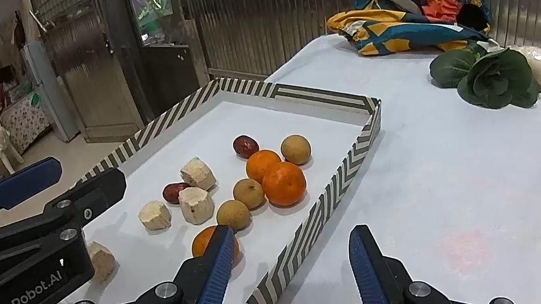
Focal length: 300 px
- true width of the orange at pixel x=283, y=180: 0.03 meters.
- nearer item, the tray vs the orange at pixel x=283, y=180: The orange.
